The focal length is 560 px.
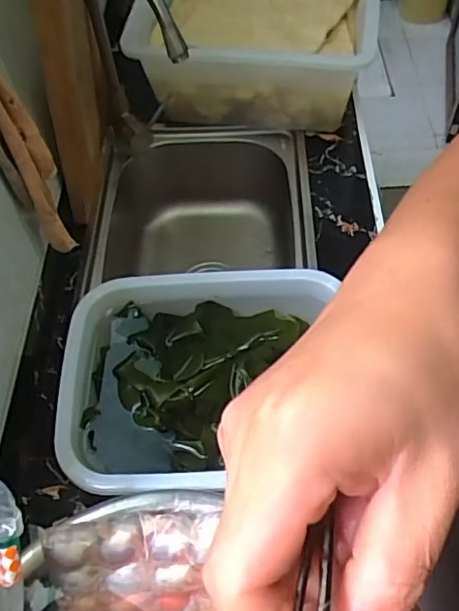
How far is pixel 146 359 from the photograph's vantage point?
61.5 cm

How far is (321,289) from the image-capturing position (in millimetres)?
651

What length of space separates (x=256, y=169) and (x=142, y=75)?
254 millimetres

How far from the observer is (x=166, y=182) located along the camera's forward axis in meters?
1.053

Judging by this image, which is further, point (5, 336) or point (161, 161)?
point (161, 161)

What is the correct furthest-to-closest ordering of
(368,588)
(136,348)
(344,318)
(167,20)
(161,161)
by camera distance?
(161,161) → (167,20) → (136,348) → (344,318) → (368,588)

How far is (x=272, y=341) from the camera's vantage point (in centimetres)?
63.4

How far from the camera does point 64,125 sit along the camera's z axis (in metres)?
0.740

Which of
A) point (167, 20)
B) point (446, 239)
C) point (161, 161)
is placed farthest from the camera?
point (161, 161)

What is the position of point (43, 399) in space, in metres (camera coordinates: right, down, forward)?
(-0.225, 0.116, 0.690)

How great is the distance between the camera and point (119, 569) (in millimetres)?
479

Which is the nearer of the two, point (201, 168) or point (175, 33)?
point (175, 33)

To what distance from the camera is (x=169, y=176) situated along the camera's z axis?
1.047 m

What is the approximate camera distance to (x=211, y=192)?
1.079m

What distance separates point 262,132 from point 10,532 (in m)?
0.794

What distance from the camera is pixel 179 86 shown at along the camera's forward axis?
926mm

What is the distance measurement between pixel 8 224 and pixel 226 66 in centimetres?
44.3

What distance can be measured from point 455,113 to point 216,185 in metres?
0.892

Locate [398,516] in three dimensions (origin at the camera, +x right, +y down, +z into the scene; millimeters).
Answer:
(46, 57, 146)

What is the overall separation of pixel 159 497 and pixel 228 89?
670mm

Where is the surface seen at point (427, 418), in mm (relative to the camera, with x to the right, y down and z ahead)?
(53, 30, 145)

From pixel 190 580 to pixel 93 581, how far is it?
82mm

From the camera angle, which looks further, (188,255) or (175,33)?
(188,255)
